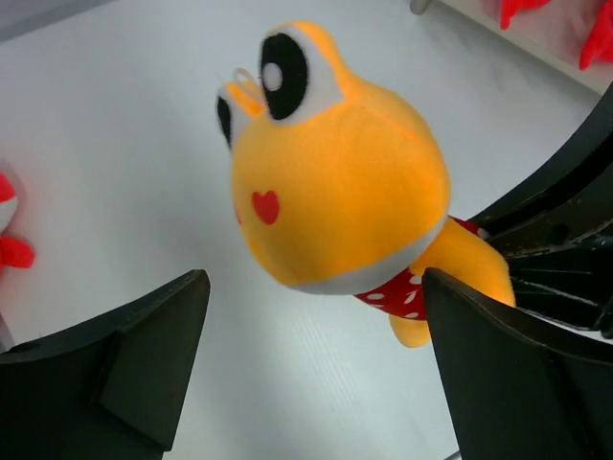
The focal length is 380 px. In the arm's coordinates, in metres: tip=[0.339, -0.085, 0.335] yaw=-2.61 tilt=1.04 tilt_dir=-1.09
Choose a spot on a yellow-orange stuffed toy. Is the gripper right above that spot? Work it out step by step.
Yellow-orange stuffed toy: pixel (341, 187)
Spot straight below the gripper: (313, 278)
Error right in the image ≈ 0.007 m
Error up in the image ≈ 0.030 m
Image right, in the arm's axes = (cos(yaw), sin(yaw)) = (cos(-2.61), sin(-2.61)) = (-0.862, -0.507)
Image up, in the arm's axes = (-sin(yaw), cos(yaw)) = (0.507, -0.862)
Move = error right * image right + error up * image up = 0.007 * (-0.862, -0.507) + 0.030 * (0.507, -0.862) = (0.009, -0.029) m
Goal = tip + move = (0.339, -0.085) + (0.009, -0.029) = (0.348, -0.114) m
Distance to move = sqrt(0.009^2 + (-0.029)^2) = 0.030 m
Lined up (within 0.02 m)? 0.030 >= 0.02, so no
